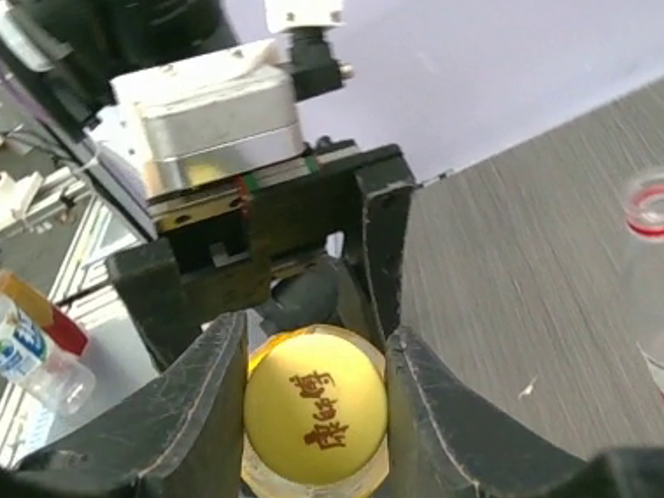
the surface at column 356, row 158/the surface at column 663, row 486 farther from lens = surface at column 356, row 158
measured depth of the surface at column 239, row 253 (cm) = 28.1
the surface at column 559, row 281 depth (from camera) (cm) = 59.6
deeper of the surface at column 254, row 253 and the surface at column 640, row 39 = surface at column 640, row 39
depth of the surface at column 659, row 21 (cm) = 74.6
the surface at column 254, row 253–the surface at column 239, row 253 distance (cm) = 1.1
